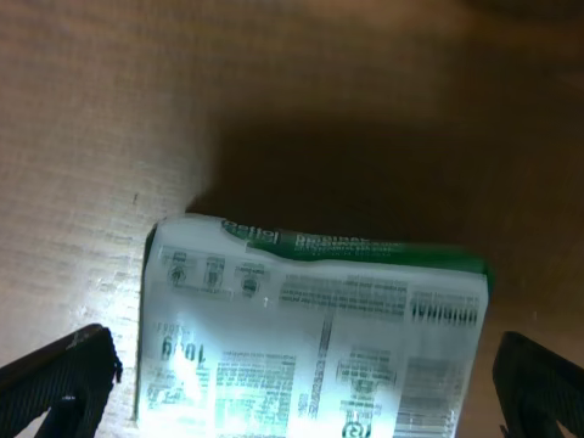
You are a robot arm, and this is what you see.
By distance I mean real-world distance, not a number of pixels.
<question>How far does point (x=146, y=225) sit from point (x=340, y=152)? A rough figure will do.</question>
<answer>Approximately 63 millimetres.</answer>
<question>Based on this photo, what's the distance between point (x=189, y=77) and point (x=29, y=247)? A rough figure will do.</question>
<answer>Approximately 73 millimetres.</answer>
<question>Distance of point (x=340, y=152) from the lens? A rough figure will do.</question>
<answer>Approximately 119 millimetres.</answer>
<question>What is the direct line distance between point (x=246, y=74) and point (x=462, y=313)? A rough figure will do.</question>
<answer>Approximately 88 millimetres.</answer>
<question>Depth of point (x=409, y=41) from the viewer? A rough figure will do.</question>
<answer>Approximately 113 millimetres.</answer>
